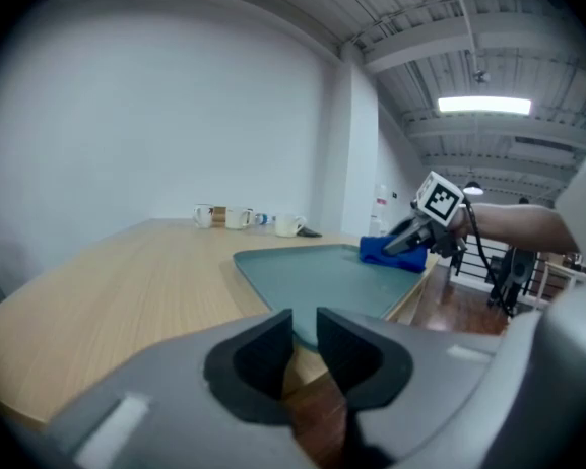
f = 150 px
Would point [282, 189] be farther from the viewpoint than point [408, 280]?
yes
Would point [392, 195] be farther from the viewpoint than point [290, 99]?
yes
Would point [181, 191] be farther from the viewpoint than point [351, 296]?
yes
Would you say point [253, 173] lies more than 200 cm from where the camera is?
no
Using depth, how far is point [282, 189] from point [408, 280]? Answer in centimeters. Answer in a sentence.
Point [408, 280] lies at a distance from point [282, 189] of about 103.1 cm.
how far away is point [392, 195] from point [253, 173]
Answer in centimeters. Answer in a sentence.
Point [392, 195] lies at a distance from point [253, 173] of about 225.7 cm.
